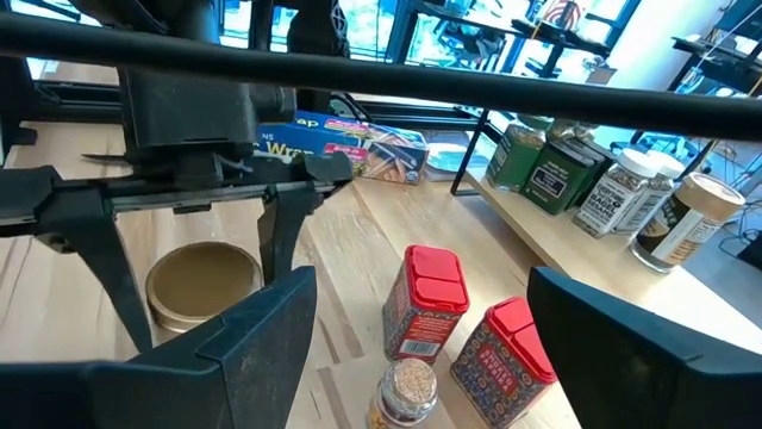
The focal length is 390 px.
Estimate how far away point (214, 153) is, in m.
0.188
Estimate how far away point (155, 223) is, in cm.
37.8
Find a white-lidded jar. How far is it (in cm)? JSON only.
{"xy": [660, 186], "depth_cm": 46.2}
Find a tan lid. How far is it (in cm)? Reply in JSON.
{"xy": [205, 275], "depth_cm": 21.2}
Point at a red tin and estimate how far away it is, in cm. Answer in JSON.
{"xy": [426, 303], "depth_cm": 28.3}
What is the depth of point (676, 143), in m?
3.572
